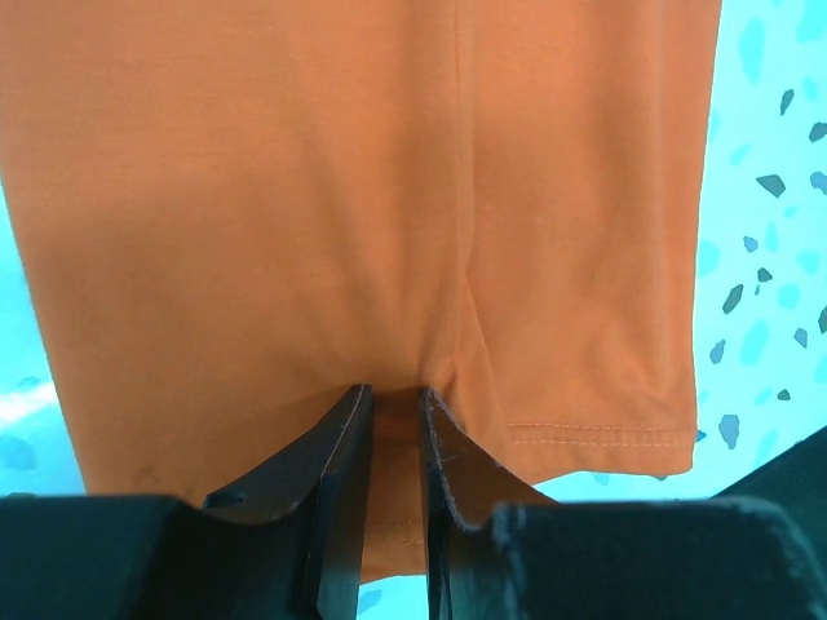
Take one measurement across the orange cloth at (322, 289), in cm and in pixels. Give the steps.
Real size ≈ 20.4 cm
Endpoints: (31, 289), (691, 289)
Apparent size = 691 - 31 = 660 px
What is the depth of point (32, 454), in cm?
12.3
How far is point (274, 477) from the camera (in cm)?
8.1
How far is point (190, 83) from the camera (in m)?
0.118
